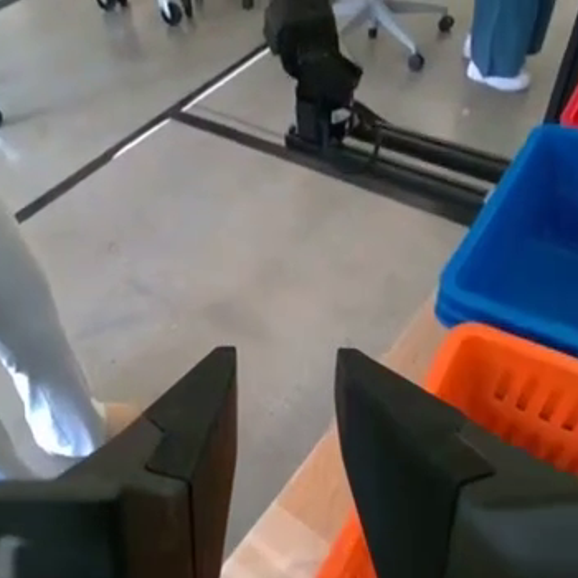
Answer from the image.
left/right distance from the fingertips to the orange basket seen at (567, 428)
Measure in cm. 8.8 cm to the right
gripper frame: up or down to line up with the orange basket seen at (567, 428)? down
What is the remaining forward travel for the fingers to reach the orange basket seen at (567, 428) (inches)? 1.4 in
